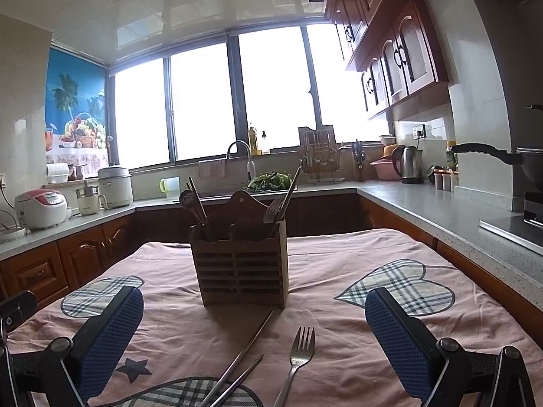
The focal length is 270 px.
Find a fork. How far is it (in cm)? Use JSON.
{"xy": [303, 346], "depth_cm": 29.2}
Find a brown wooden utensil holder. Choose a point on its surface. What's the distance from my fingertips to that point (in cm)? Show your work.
Where the fingertips would meet: at (254, 283), depth ≈ 12.9 cm
Brown wooden utensil holder: at (236, 271), depth ≈ 40.7 cm
Ahead = object depth - fingertip depth = 40.7 - 12.9 = 27.8 cm
Right of the fingertips ≈ -2.6 cm
Down from the fingertips ≈ 5.9 cm
Straight-line distance = √(ahead² + right² + down²) = √(27.8² + (-2.6)² + 5.9²) = 28.5 cm
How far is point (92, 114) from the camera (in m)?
2.096
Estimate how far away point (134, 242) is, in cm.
164.4
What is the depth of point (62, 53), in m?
1.563
